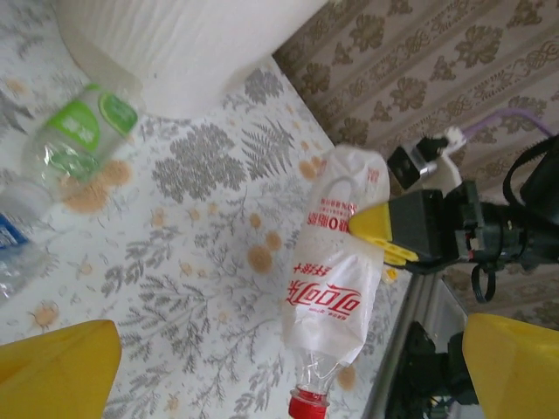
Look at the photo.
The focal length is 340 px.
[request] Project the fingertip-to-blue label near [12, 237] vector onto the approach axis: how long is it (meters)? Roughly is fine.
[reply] 0.13
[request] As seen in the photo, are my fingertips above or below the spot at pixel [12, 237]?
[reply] below
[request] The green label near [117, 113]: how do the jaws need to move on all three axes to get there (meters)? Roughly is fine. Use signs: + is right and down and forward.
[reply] (-0.16, -0.01, +0.27)
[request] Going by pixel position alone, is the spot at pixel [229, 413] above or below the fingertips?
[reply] below
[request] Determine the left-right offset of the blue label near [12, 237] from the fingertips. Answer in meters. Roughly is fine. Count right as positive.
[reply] -0.19
